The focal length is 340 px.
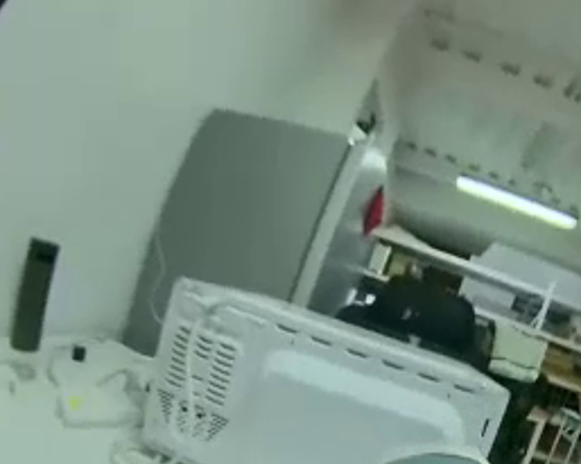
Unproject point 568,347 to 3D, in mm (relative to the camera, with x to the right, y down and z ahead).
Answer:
(2794, 1046, 2573)

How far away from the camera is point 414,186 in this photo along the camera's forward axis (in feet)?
13.400

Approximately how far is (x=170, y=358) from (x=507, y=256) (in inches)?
161.37

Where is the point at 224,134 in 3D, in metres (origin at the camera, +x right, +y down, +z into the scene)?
(-0.203, -0.295, 1.148)

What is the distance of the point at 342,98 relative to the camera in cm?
171.7

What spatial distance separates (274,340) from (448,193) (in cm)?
398.1

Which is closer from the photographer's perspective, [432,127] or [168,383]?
[168,383]

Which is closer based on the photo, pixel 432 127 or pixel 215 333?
pixel 215 333

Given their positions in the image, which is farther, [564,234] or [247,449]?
[564,234]

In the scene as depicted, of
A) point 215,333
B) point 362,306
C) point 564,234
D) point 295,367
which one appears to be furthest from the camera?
point 564,234

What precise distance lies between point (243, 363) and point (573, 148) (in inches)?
124.12

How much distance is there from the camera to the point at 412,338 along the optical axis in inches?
38.22

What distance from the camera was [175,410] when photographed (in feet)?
1.460

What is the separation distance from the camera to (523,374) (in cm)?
132.4

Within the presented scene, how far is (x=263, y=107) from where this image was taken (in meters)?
1.450

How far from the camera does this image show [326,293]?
1.004 meters

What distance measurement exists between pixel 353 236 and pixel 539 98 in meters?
2.095

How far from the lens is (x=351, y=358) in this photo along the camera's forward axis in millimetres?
380

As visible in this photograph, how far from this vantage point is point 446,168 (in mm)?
3742

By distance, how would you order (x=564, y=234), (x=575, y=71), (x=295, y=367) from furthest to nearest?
(x=564, y=234) > (x=575, y=71) > (x=295, y=367)

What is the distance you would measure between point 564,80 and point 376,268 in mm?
2433

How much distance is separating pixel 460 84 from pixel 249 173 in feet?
6.674

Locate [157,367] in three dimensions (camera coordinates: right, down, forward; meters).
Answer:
(-0.190, 0.168, 0.465)
